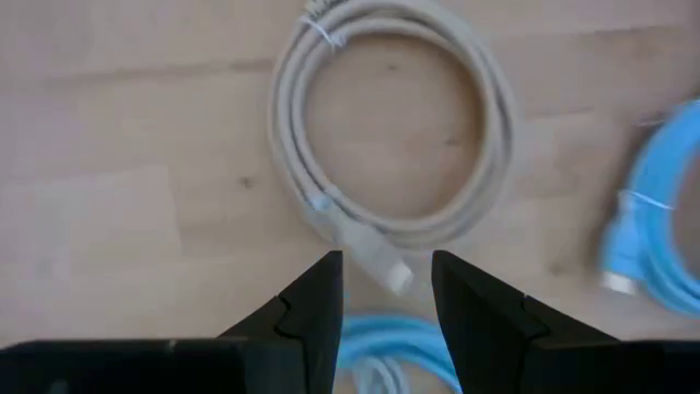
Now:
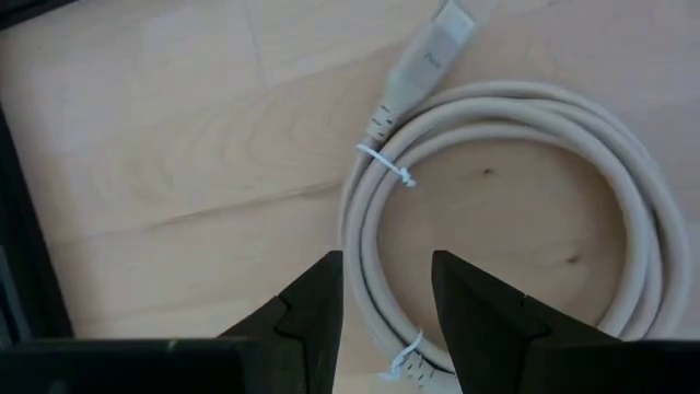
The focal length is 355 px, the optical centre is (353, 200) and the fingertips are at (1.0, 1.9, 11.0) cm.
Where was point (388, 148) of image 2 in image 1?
[323, 21]
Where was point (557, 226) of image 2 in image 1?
[439, 114]
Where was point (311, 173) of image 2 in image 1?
[244, 47]
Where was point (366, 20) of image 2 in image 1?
out of view
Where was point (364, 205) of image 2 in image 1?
[297, 71]
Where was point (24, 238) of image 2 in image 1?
out of view
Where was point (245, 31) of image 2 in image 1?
out of view
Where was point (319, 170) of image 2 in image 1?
[253, 44]
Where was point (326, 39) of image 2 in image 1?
out of view
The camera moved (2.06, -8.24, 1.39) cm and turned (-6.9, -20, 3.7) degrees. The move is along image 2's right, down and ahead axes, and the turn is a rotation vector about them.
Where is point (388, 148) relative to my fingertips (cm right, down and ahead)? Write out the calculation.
In image 1: (323, 21)
Lens distortion: small
Corrected for the turn = (323, 21) rotated by (6.9, 20, -3.7) degrees = (437, -44)
Shift in y = -44 − 148 = -192 px
Pixels from centre = -44 − 200 = -244 px
Depth = (focal length × move down − pixels from centre × move ahead) ÷ shift = (355 × (-8.24) − (-244) × 1.39) ÷ (-192) = (-2925.2 − (-339.16)) ÷ (-192) = -2586.04 ÷ (-192) = 13.5 cm
Right of the camera = (x − centre x) × depth ÷ focal length = (388 − 353) × 13.5 ÷ 355 = 1.3 cm
Down from the camera = (y − centre y) × depth ÷ focal length = (148 − 200) × 13.5 ÷ 355 = -2.0 cm
From the fingertips = (right, down, depth) − fingertips = (1.3, -2.0, 13.5) − (1.0, 1.9, 11.0) = (0.3, -3.9, 2.5) cm
Between the fingers? no
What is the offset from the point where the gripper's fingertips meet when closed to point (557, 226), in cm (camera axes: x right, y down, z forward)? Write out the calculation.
In image 1: (439, 114)
Lens distortion: small
Corrected for the turn = (439, 114) rotated by (6.9, 20, -3.7) degrees = (588, 37)
Shift in y = 37 − 226 = -189 px
Pixels from centre = 37 − 200 = -163 px
Depth = (focal length × move down − pixels from centre × move ahead) ÷ shift = (355 × (-8.24) − (-163) × 1.39) ÷ (-189) = (-2925.2 − (-226.57)) ÷ (-189) = -2698.63 ÷ (-189) = 14.3 cm
Right of the camera = (x − centre x) × depth ÷ focal length = (557 − 353) × 14.3 ÷ 355 = 8.2 cm
Down from the camera = (y − centre y) × depth ÷ focal length = (226 − 200) × 14.3 ÷ 355 = 1.0 cm
From the fingertips = (right, down, depth) − fingertips = (8.2, 1.0, 14.3) − (1.0, 1.9, 11.0) = (7.2, -0.9, 3.3) cm
Between the fingers? no
